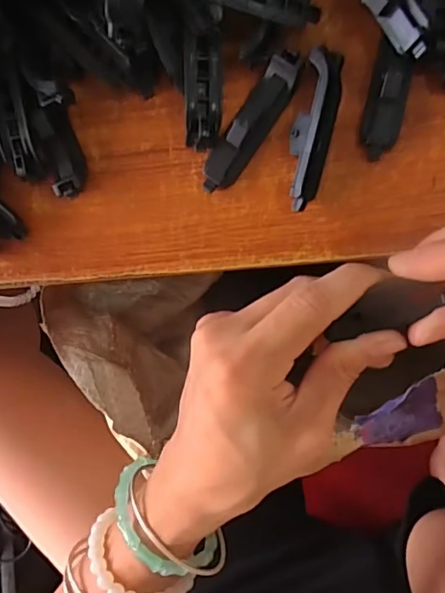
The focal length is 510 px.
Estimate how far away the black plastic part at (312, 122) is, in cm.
24.7
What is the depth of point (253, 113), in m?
0.244
